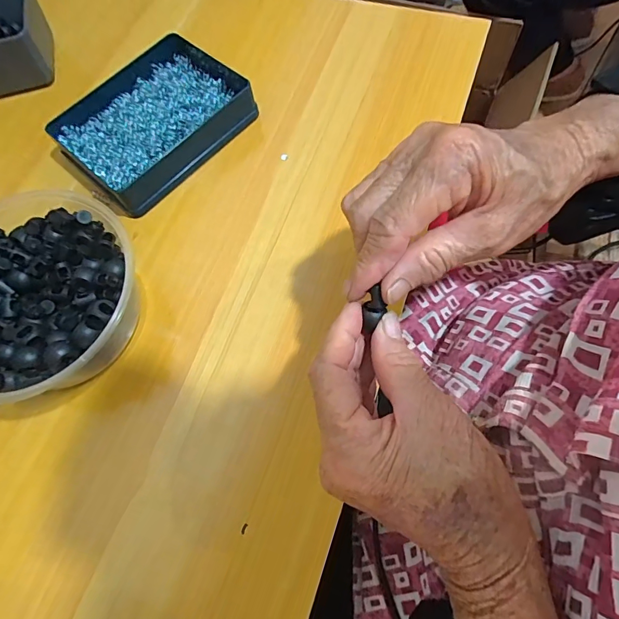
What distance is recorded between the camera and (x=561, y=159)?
0.20 meters

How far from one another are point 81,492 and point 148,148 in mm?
270

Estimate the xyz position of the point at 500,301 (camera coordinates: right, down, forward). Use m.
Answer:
(0.145, -0.006, 0.318)

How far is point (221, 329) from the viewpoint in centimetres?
30.0

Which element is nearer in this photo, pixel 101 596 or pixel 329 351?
pixel 329 351

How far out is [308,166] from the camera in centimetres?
35.1

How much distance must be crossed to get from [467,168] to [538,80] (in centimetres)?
65.2

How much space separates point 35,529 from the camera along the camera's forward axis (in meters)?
0.26

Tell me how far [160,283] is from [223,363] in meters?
0.09

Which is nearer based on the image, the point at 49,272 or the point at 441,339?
the point at 49,272

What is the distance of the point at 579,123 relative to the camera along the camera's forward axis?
0.22 metres

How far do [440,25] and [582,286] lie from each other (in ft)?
0.94

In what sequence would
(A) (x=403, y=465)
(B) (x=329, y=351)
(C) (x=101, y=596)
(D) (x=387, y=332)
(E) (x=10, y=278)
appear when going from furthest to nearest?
(E) (x=10, y=278) → (C) (x=101, y=596) → (D) (x=387, y=332) → (B) (x=329, y=351) → (A) (x=403, y=465)

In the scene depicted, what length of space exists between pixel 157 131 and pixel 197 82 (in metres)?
0.06

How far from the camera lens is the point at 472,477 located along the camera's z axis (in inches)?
6.81

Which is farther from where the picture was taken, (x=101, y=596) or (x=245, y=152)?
(x=245, y=152)

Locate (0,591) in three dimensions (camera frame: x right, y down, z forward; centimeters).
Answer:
(-18.3, 16.7, 24.7)

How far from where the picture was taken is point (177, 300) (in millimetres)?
316

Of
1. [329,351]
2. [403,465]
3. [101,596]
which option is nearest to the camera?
[403,465]

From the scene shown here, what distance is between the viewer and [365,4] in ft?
1.36

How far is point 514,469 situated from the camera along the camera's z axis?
22.0cm

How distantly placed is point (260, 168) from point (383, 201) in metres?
0.18

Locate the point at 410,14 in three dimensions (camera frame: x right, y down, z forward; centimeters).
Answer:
(9.7, -28.4, 40.1)
